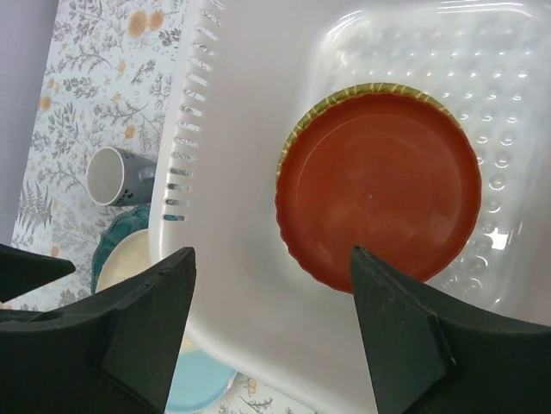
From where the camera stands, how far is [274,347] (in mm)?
232

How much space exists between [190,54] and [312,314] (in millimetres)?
230

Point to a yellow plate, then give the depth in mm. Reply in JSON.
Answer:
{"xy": [343, 95], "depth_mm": 317}

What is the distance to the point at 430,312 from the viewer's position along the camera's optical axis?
79mm

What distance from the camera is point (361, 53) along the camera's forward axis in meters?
0.333

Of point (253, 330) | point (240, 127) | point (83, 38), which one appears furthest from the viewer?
point (83, 38)

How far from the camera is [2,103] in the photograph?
0.614 meters

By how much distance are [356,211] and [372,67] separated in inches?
5.58

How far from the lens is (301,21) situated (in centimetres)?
32.1

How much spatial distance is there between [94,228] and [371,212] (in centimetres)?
43.7

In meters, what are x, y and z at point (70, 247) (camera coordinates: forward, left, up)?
(0.562, 0.345, -0.061)

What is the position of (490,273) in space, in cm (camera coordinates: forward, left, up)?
(27.2, -17.4, -5.1)

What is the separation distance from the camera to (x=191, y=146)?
26.3cm

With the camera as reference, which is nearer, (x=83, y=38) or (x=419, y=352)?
(x=419, y=352)

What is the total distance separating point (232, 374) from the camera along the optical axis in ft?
1.140

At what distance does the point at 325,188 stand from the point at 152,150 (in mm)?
270

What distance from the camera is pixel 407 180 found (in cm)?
29.3

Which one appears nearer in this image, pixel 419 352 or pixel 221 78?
pixel 419 352
